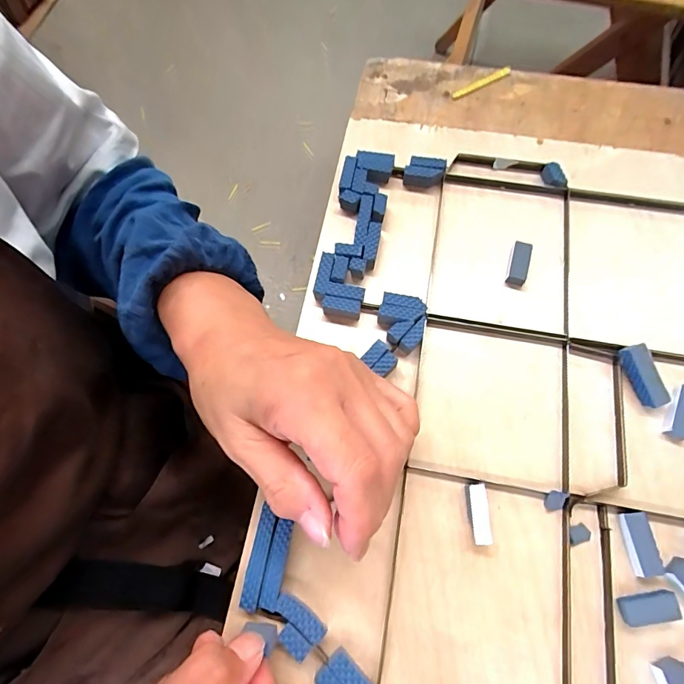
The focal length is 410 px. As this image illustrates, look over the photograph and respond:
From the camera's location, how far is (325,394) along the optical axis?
0.556ft

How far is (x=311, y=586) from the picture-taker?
0.716 feet

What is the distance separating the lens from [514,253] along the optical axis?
0.933ft

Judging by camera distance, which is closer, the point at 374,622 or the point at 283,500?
the point at 283,500

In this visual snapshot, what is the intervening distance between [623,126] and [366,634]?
0.425 meters

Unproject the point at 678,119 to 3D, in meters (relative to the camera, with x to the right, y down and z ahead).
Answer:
(0.287, -0.190, 0.351)

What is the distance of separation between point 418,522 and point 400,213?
8.06 inches

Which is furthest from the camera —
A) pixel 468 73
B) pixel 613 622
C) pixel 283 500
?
pixel 468 73

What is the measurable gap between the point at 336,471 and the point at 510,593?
0.131 meters

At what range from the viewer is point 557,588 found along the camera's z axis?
216 mm

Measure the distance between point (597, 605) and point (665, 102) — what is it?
1.269ft

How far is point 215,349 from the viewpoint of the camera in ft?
0.652

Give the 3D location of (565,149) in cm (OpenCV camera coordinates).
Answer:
(17.1, -14.7, 31.5)

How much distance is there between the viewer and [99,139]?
0.290 metres

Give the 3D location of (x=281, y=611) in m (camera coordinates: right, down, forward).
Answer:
(-0.029, 0.131, 0.204)

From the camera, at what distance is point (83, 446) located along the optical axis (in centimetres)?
25.3

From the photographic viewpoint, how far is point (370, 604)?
21.5cm

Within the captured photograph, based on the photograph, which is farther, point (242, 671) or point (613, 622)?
point (613, 622)

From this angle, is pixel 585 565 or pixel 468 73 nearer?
pixel 585 565

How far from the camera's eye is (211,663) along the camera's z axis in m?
0.167

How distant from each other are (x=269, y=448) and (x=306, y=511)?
0.102 ft

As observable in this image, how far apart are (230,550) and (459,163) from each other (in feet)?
1.284

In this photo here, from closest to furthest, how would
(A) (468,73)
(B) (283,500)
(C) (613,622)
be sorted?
(B) (283,500)
(C) (613,622)
(A) (468,73)
